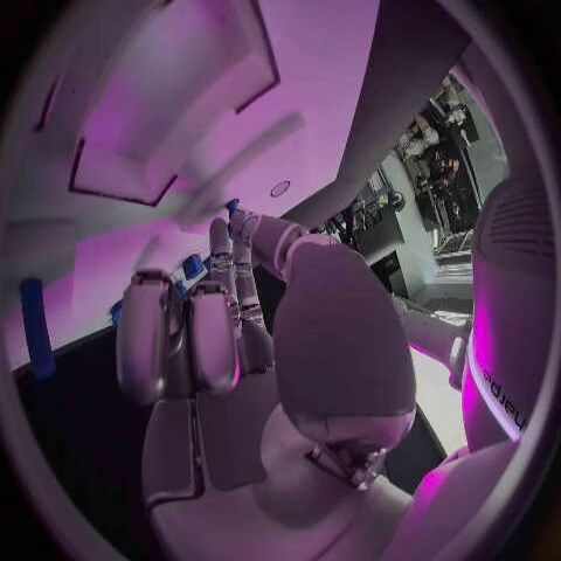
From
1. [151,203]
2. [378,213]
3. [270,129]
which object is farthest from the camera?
[378,213]

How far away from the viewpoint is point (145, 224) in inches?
3.23

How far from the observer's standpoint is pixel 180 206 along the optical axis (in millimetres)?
92

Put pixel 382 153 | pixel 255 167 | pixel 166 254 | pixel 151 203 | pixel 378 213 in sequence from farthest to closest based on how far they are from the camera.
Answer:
pixel 378 213 > pixel 382 153 > pixel 166 254 > pixel 255 167 > pixel 151 203

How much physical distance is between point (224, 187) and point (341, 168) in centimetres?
18.6

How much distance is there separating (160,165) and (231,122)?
39mm

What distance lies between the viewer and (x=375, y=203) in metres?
1.235

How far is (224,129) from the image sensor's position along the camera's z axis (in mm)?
62

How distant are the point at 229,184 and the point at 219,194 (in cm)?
1.0

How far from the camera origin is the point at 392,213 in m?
1.197

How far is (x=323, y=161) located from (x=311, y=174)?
0.019 metres

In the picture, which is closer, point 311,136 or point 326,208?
point 311,136

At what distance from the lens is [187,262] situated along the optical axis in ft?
0.524

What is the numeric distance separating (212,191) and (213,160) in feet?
0.078

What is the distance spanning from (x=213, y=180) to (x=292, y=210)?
0.191m

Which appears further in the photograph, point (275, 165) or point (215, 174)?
point (275, 165)

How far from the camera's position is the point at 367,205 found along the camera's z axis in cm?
124.3

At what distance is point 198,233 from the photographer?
13.6 centimetres

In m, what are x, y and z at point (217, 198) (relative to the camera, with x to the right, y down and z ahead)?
(-0.044, -0.049, 0.107)

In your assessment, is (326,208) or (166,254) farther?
(326,208)

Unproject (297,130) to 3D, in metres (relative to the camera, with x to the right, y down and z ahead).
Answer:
(0.014, -0.083, 0.090)

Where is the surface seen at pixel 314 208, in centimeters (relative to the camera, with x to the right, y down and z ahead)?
(8.5, -12.8, 33.5)

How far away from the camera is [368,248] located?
1.299 meters
